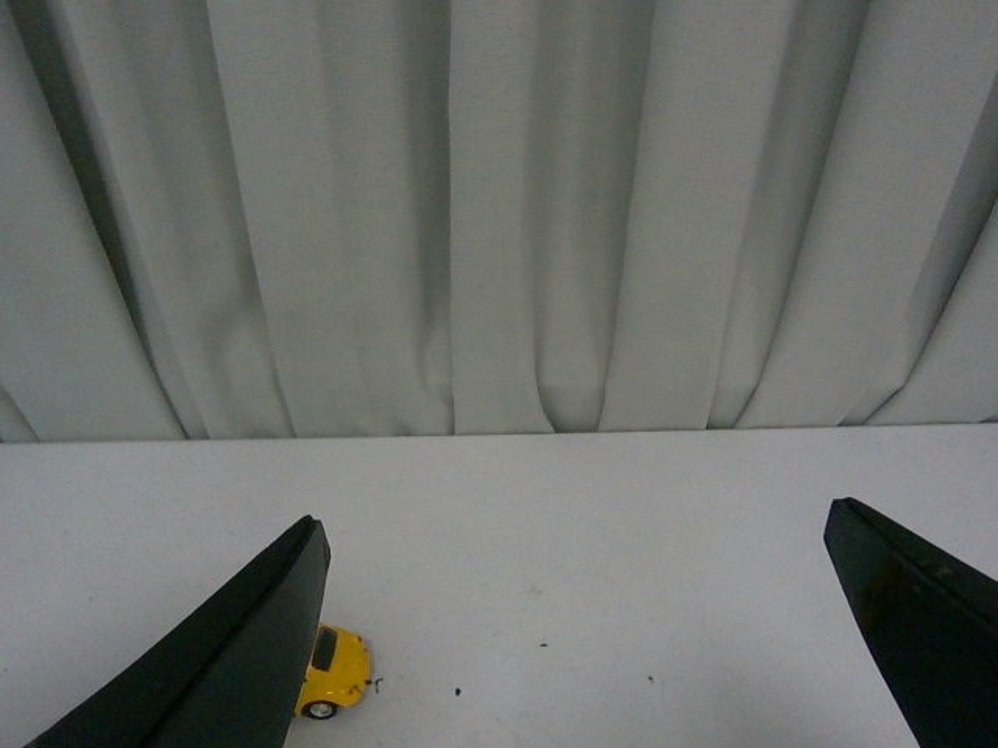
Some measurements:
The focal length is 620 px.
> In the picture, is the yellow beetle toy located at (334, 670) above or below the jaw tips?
Below
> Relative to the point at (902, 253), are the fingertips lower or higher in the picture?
Lower
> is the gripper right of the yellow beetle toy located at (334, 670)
Yes
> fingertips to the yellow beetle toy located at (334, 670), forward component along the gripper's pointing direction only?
0.129 m
